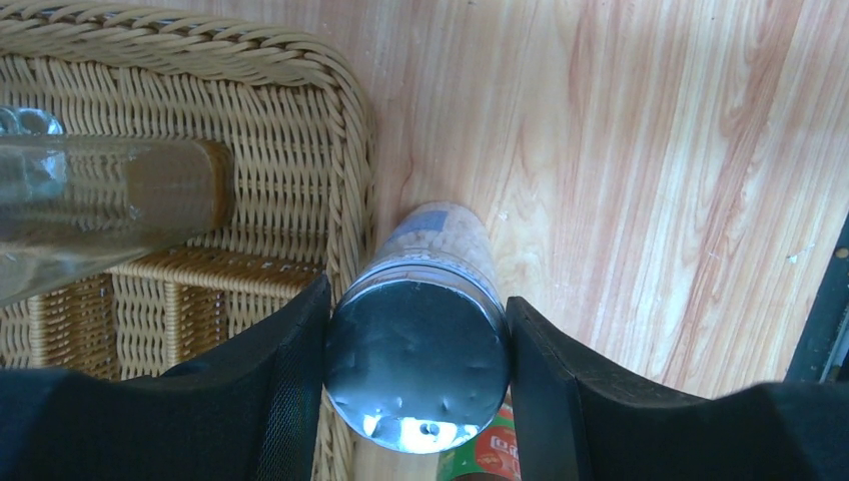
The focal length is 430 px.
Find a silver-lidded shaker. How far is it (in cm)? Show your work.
Pixel: (418, 361)
Opposite edges: (328, 327), (507, 327)
Span in pixels = 507 - 328 = 179 px
True span ~ 5.1 cm
Depth = focal length * true span / span in pixels = 430 * 5.1 / 179 = 12.3 cm
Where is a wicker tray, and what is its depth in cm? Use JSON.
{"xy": [250, 60], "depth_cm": 21.3}
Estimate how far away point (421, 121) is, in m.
0.257
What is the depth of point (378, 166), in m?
0.265
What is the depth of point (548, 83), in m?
0.244
